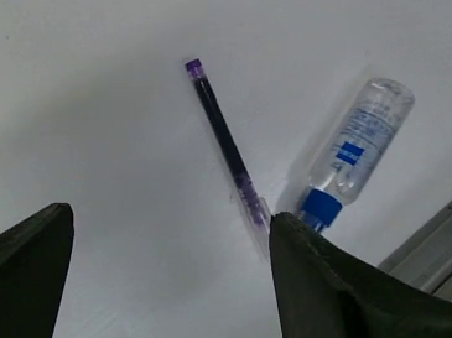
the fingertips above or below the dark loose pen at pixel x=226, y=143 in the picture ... below
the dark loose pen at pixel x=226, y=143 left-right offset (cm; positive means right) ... 3
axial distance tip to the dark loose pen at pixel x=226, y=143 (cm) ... 12
